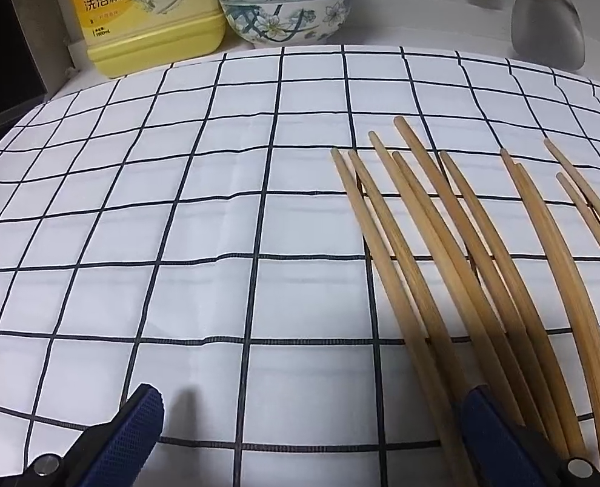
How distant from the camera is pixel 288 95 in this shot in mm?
244

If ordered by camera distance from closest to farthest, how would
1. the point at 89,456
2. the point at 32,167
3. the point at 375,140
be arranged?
the point at 89,456, the point at 375,140, the point at 32,167

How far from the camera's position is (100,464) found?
64 mm

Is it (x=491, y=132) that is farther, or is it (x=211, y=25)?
(x=211, y=25)

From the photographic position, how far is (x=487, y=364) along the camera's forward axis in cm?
12.0

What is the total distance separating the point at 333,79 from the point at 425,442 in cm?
23.6

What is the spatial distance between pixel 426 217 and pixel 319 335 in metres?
0.076

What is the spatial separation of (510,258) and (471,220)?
0.028 meters

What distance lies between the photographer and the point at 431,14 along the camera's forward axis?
13.46 inches

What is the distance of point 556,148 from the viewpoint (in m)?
0.204

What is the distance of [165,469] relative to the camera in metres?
0.103

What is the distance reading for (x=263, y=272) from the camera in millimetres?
154

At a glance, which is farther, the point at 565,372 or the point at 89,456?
the point at 565,372

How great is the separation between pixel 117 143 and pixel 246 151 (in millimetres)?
98

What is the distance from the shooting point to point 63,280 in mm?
159

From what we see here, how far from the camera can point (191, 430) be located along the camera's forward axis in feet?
0.368

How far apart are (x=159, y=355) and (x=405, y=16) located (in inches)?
15.93

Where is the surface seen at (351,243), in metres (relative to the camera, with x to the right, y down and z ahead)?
(0.023, 0.000, 0.161)

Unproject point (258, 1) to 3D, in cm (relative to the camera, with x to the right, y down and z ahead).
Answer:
(-3.4, -19.1, 24.6)

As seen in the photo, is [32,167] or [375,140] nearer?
[375,140]

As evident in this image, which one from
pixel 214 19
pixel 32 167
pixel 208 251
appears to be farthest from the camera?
pixel 214 19

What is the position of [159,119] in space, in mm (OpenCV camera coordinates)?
(-99, -89, 241)

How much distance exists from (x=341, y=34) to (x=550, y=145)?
233 millimetres
